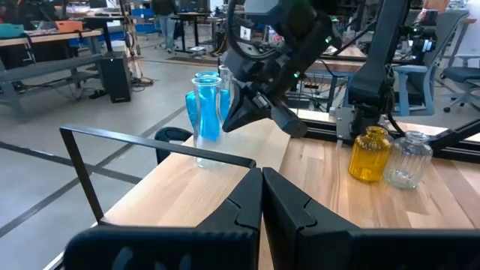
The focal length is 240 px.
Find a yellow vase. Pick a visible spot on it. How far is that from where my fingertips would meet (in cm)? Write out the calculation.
Where the fingertips would meet: at (264, 179), depth ≈ 11.0 cm
Yellow vase: at (369, 158), depth ≈ 43.7 cm
Ahead = object depth − fingertip depth = 43.7 − 11.0 = 32.7 cm
Right of the fingertips ≈ 22.1 cm
Down from the fingertips ≈ 2.0 cm
Straight-line distance = √(ahead² + right² + down²) = √(32.7² + 22.1² + 2.0²) = 39.5 cm
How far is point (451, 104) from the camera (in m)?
2.982
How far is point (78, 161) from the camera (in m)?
0.265
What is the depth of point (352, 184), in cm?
44.9
